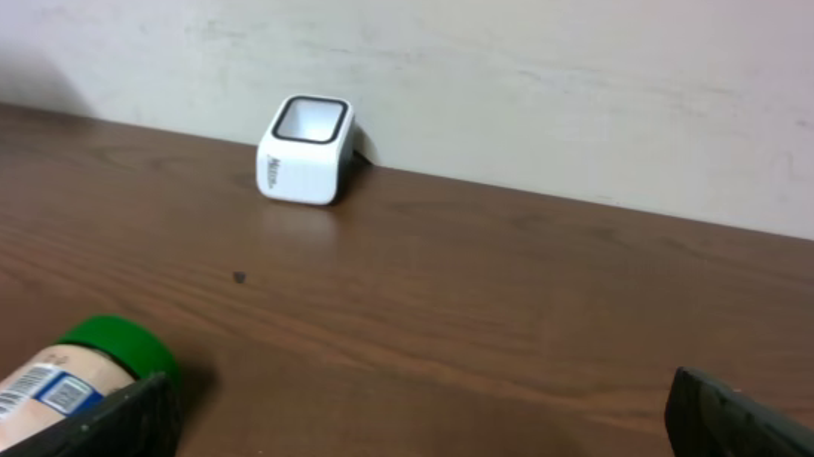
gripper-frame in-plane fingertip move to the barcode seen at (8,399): 6.8 inches left, 2.9 inches down
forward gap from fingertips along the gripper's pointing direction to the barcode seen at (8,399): 3.3 inches
